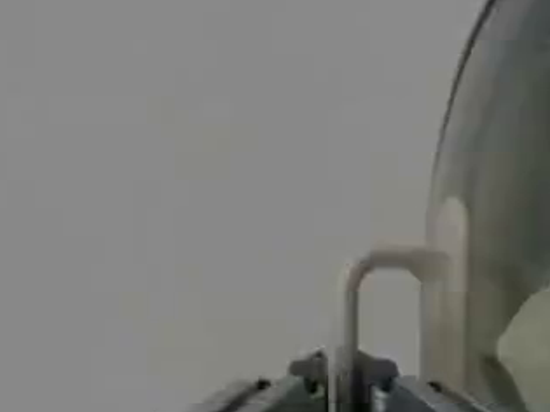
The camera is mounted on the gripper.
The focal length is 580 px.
how far away is the surface at (173,110) from the camera in this shot
(A) 457 mm
(B) 99 mm
(C) 275 mm
(D) 165 mm
(A) 457 mm
Say the depth of the surface at (315,11).
(A) 311 mm
(B) 470 mm
(C) 205 mm
(D) 712 mm
(B) 470 mm
Could you estimate how far the surface at (18,281) is from the camera?
(A) 433 mm
(B) 951 mm
(A) 433 mm
Depth to the surface at (0,39), please.
(A) 270 mm
(B) 814 mm
(C) 469 mm
(C) 469 mm
